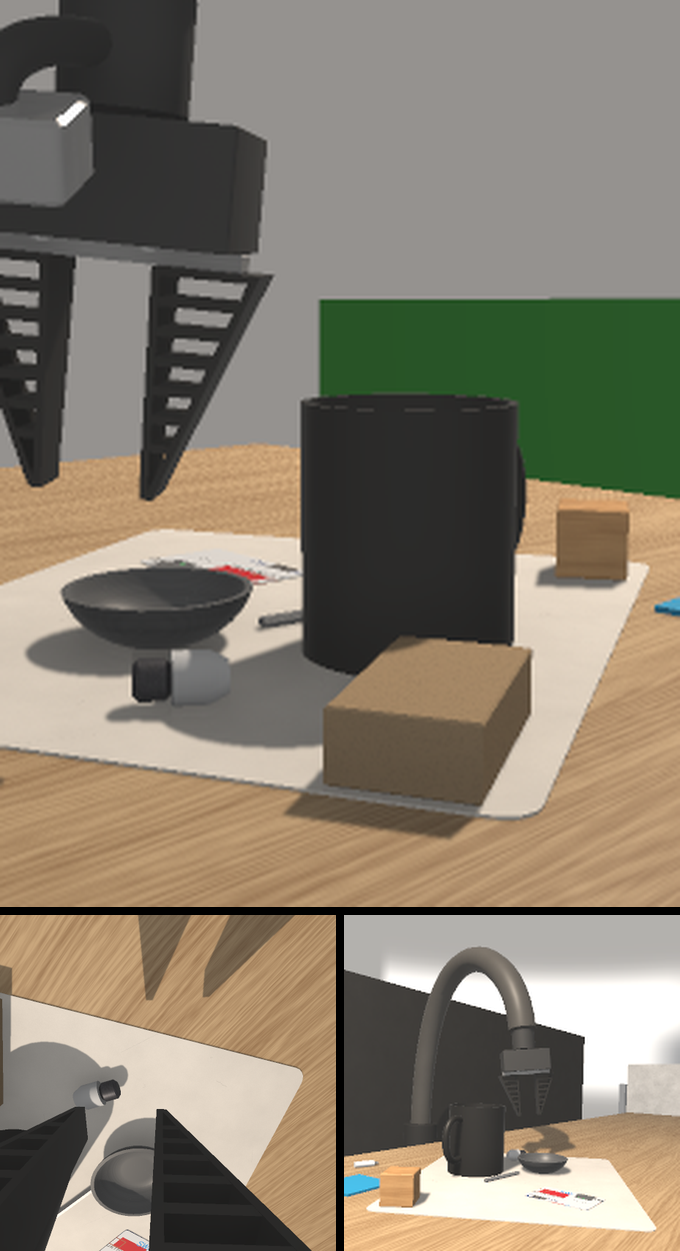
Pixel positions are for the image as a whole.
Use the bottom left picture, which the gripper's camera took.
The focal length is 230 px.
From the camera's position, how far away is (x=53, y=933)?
141mm

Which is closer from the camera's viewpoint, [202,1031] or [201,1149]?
[201,1149]

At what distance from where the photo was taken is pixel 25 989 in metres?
0.150

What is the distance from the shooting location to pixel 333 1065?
0.204 meters

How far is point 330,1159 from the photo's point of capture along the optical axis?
24.9 cm

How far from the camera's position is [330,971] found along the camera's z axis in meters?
0.172

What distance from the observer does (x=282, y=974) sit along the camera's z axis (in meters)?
0.169

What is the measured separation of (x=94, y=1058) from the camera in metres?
0.173

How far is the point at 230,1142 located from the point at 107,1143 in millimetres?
118

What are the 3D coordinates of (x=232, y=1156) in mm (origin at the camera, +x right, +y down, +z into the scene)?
(65, 75, 230)

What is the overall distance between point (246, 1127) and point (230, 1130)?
0.016 metres

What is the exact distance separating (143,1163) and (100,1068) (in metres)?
0.101

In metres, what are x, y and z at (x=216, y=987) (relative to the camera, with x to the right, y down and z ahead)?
(0.035, -0.069, 0.166)

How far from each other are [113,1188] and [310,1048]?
0.715 feet

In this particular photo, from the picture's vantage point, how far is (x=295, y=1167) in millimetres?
248
